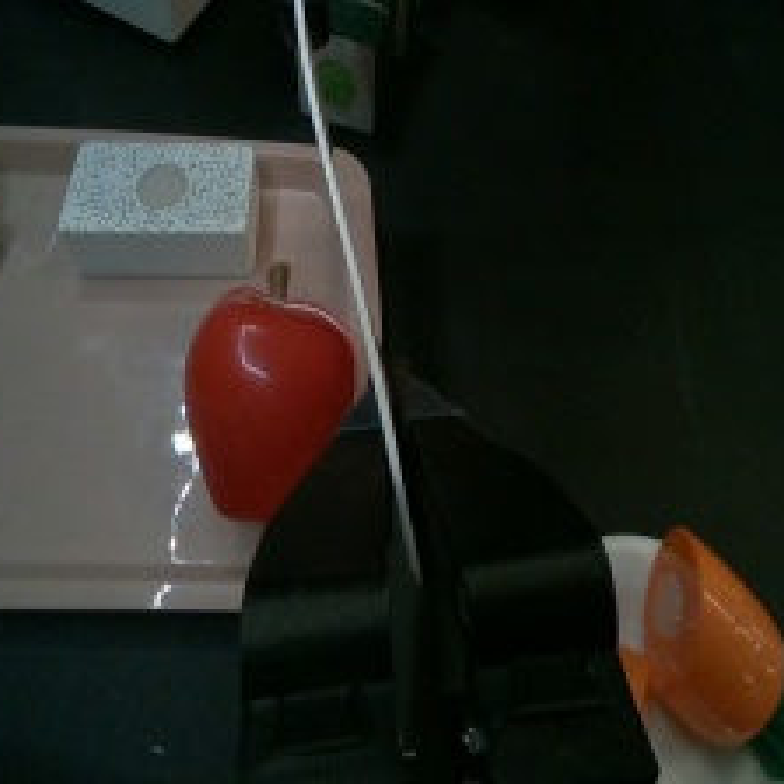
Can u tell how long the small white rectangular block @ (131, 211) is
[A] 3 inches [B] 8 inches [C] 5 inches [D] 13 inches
[A] 3 inches
